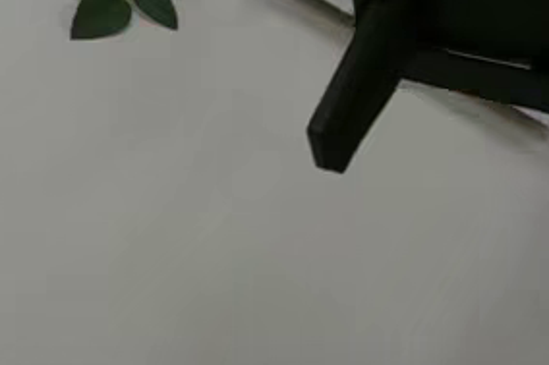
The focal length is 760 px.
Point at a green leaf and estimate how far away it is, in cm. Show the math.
Position in the image: (99, 12)
Edge pixels: (76, 13), (130, 13)
Size in the image = 130 - 76 = 54 px
Physical size: about 4.8 cm
Depth = focal length * physical size / size in the image = 760 * 4.8 / 54 = 67.6 cm
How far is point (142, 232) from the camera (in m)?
0.496
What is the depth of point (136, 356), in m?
0.433
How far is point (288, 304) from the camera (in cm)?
48.7
